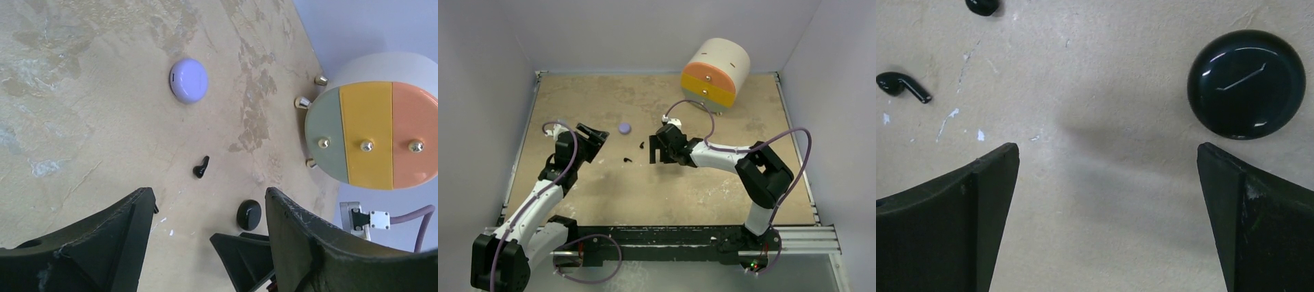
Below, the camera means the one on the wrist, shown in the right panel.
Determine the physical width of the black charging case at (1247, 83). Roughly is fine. ~5 centimeters
